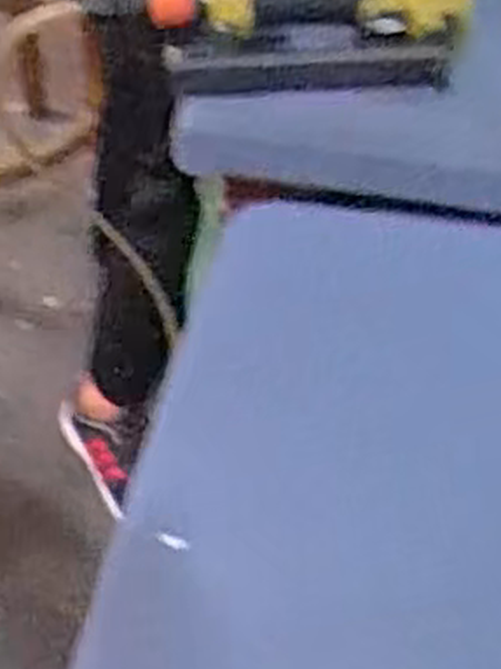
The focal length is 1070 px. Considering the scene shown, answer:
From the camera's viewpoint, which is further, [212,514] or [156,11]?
[156,11]

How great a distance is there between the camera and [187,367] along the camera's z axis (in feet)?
2.111

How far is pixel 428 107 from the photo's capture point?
0.718m

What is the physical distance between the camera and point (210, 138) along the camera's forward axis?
0.729 m

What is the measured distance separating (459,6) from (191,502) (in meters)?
0.366

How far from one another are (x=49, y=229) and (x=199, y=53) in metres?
0.929

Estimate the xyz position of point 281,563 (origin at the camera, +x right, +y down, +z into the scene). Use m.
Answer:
(0.017, 0.121, 0.562)

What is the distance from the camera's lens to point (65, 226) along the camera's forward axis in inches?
63.56

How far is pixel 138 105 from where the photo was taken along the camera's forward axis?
102.0cm

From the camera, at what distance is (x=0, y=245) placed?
165.8 cm

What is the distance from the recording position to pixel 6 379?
1.592 metres

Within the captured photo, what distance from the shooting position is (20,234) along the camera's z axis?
64.93 inches

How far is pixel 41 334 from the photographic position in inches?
63.56

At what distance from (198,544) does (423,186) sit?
28.8cm

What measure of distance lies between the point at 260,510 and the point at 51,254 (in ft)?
3.629

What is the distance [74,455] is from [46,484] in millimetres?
64

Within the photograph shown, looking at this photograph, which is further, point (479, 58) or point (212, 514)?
point (479, 58)

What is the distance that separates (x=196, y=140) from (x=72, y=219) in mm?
914

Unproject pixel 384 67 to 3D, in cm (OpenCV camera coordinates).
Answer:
(8.3, -16.4, 72.1)

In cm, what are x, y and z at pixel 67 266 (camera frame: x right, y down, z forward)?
(-27.1, -9.7, 160.2)
